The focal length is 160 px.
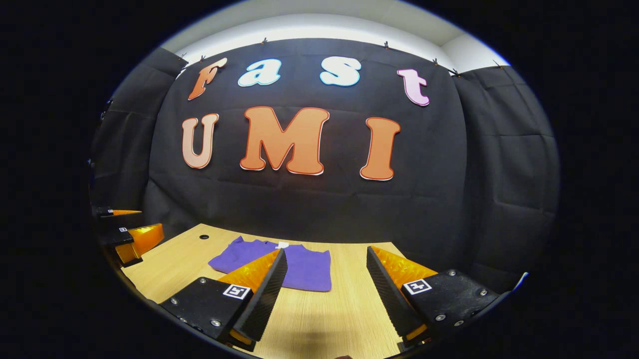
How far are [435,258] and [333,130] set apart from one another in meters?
1.088

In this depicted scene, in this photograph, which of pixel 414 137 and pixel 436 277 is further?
pixel 414 137

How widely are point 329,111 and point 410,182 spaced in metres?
0.523

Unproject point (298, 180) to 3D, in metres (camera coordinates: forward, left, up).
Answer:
(0.670, 0.093, 0.016)

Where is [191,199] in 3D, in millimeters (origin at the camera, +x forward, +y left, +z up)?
(674, 714, -98)

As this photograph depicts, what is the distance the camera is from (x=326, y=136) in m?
0.624

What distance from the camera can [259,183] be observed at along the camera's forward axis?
0.668 metres

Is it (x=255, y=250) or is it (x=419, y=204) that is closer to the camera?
(x=255, y=250)

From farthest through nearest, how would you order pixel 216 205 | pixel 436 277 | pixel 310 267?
pixel 216 205
pixel 310 267
pixel 436 277

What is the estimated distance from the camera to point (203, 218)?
71.6 centimetres

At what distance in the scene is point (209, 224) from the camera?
0.734 metres

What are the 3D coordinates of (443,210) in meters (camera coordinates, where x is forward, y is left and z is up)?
(0.727, -0.713, -0.172)

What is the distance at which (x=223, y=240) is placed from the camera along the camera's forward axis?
63.8 centimetres

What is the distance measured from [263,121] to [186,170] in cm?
52.0

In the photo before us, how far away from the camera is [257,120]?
1.915 feet

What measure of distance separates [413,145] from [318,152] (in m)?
0.453

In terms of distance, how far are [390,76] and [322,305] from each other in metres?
1.074

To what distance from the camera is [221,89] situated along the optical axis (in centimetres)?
54.0

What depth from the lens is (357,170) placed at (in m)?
0.670

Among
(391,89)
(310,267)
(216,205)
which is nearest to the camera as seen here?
(310,267)

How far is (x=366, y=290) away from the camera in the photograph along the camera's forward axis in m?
0.391

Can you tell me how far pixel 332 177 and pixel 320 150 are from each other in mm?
134

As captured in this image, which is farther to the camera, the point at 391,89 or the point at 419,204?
the point at 419,204
